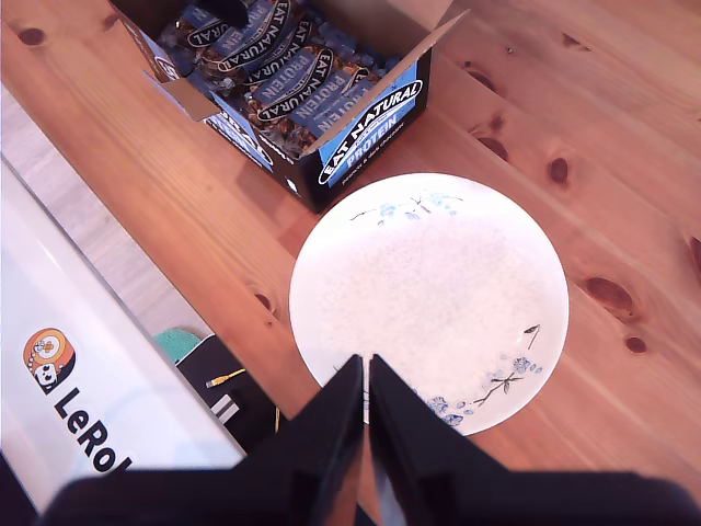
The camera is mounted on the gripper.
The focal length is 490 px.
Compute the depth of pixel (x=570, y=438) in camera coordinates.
Roughly 34.4 cm
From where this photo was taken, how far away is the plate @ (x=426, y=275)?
Roughly 38.4 cm
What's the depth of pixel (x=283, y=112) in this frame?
Roughly 43.4 cm
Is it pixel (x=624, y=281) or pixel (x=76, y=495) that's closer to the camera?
Pixel (x=76, y=495)
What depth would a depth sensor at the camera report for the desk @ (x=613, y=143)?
Roughly 42.4 cm
